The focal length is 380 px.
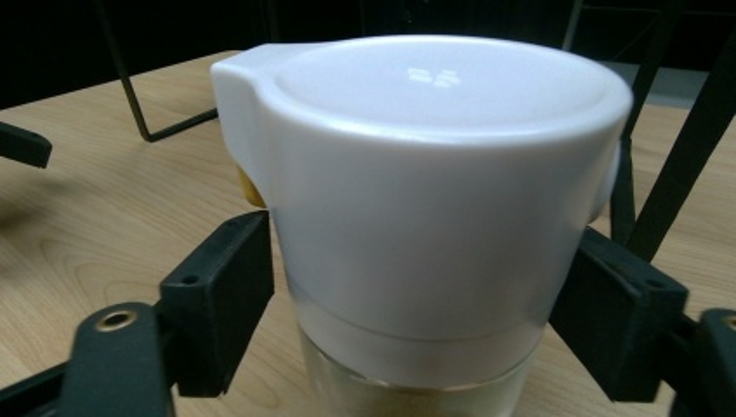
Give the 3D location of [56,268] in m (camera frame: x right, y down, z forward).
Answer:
(-0.192, 0.037, 0.231)

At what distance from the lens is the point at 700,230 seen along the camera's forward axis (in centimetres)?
24.9

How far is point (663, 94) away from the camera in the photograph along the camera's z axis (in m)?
1.13

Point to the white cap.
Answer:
[434, 174]

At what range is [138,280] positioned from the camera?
224mm

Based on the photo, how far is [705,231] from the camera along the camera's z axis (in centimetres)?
24.7

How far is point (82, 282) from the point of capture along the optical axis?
0.22 m

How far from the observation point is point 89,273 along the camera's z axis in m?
0.23

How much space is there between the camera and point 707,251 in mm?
233

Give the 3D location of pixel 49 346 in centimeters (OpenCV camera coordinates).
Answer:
(-15.8, 6.9, 18.6)

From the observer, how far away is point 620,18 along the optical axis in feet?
4.14
